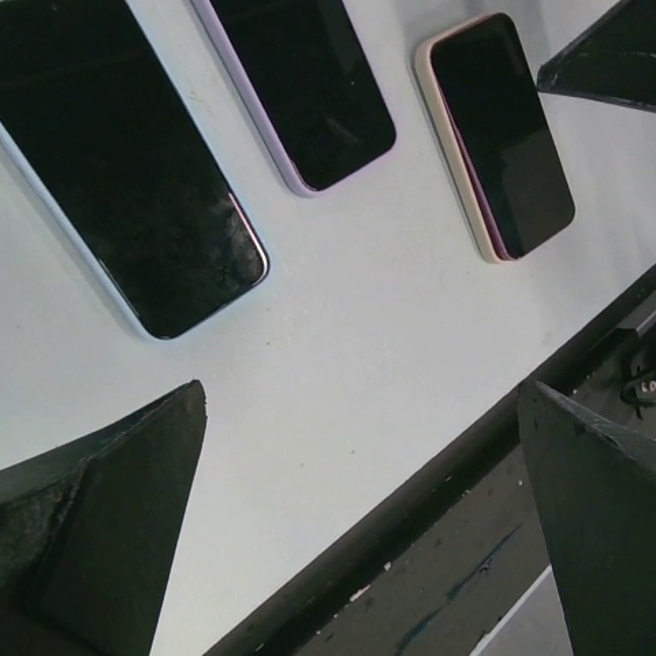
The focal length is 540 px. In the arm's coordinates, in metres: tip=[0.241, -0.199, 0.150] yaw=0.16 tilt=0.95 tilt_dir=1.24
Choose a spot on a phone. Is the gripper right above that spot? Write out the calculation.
Phone: at (64, 75)
Spot straight below the gripper: (207, 348)
Gap right in the image ≈ -0.059 m
Gap up in the image ≈ 0.117 m
Image right, in the arm's axes = (cos(yaw), sin(yaw)) = (cos(0.16), sin(0.16)) = (0.987, 0.159)
Image up, in the arm's axes = (-sin(yaw), cos(yaw)) = (-0.159, 0.987)
Move = gap right × image right + gap up × image up = -0.059 × (0.987, 0.159) + 0.117 × (-0.159, 0.987) = (-0.077, 0.106) m
Goal = tip + move = (0.241, -0.199) + (-0.077, 0.106) = (0.164, -0.093) m
Distance to move = √((-0.077)² + 0.106²) = 0.131 m
Lined up (within 0.02 m)? 0.131 ≥ 0.02, so no
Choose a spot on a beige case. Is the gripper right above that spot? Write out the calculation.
Beige case: at (425, 75)
Spot straight below the gripper: (207, 348)
Gap right in the image ≈ 0.132 m
Gap up in the image ≈ 0.156 m
Image right, in the arm's axes = (cos(yaw), sin(yaw)) = (cos(0.16), sin(0.16)) = (0.987, 0.159)
Image up, in the arm's axes = (-sin(yaw), cos(yaw)) = (-0.159, 0.987)
Move = gap right × image right + gap up × image up = 0.132 × (0.987, 0.159) + 0.156 × (-0.159, 0.987) = (0.105, 0.175) m
Goal = tip + move = (0.241, -0.199) + (0.105, 0.175) = (0.346, -0.024) m
Distance to move = √(0.105² + 0.175²) = 0.204 m
Lined up (within 0.02 m)? 0.204 ≥ 0.02, so no
